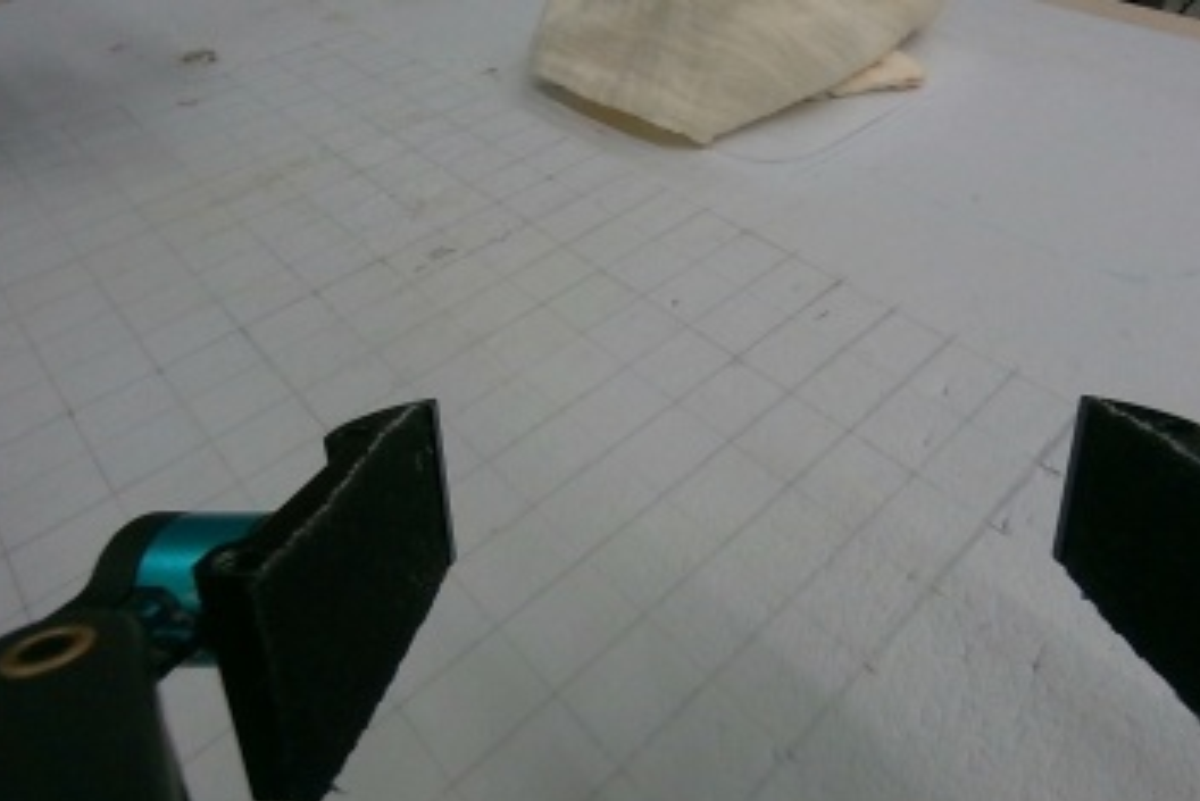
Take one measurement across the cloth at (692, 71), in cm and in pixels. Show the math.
Real size ≈ 16.9 cm
Edge pixels: (533, 71), (922, 71)
Apparent size = 922 − 533 = 389 px
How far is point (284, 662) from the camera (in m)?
0.063
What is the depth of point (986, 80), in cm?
32.5
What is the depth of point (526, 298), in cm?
22.9
